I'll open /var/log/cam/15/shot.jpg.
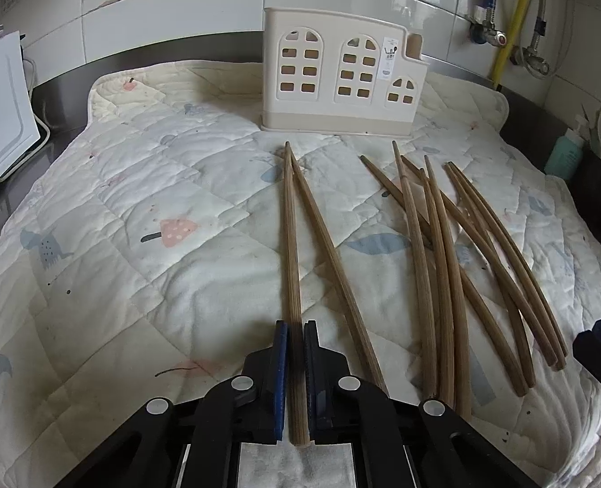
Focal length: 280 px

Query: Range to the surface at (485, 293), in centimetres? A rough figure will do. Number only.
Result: 15
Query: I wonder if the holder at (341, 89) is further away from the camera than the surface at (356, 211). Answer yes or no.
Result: yes
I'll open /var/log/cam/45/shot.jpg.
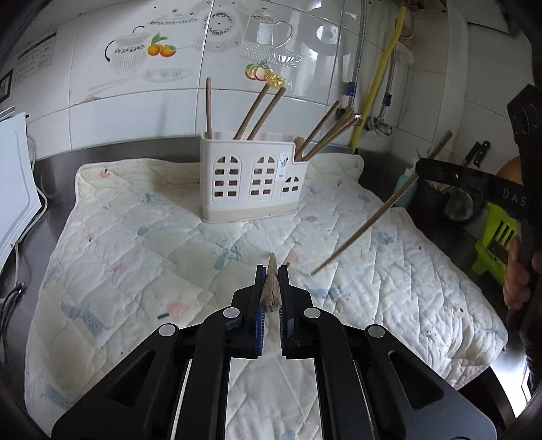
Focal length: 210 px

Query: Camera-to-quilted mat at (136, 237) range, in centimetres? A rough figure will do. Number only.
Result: 28
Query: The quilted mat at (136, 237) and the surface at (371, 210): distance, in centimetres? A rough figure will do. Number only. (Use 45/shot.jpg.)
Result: 51
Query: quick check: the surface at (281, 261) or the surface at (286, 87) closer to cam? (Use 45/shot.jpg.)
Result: surface at (281, 261)
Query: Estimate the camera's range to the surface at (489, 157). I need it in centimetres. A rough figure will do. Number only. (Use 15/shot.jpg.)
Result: 33
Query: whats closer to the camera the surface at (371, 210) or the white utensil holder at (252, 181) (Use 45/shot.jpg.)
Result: white utensil holder at (252, 181)
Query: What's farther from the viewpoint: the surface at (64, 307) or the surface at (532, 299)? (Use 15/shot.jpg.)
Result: surface at (532, 299)
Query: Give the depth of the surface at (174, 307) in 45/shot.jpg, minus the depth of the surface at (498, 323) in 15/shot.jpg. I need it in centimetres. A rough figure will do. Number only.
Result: 7
